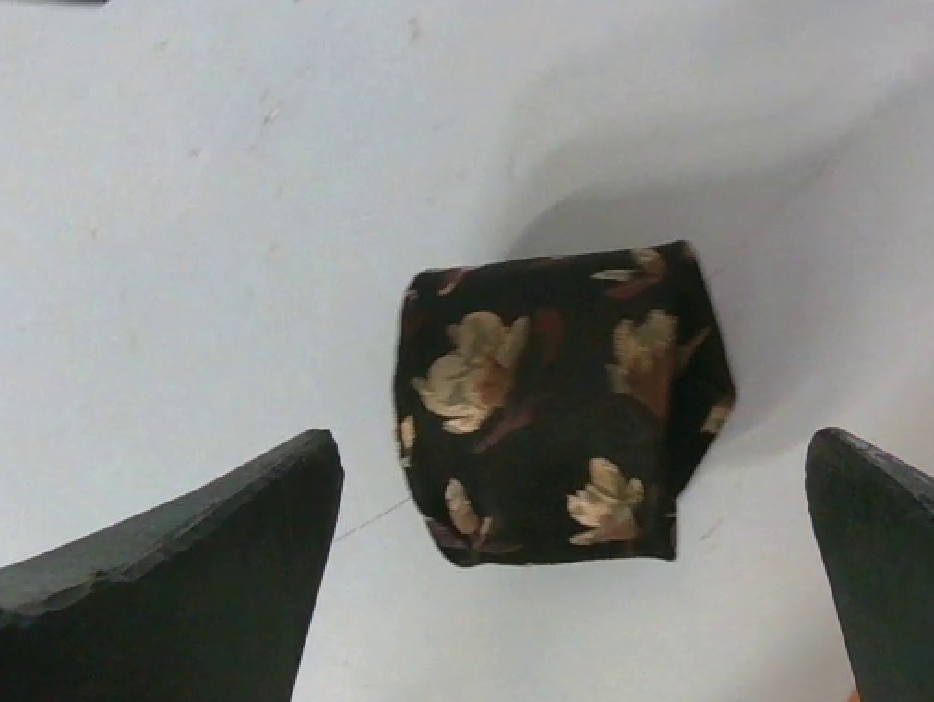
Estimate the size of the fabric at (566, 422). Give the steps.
Physical size ≈ 8.2 cm
Edges: (548, 257), (582, 560)
Size in the image = √((582 − 548)² + (560 − 257)²) = 305 px
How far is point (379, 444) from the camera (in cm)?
27.2
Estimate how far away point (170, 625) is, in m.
0.09
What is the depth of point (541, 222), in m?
0.26
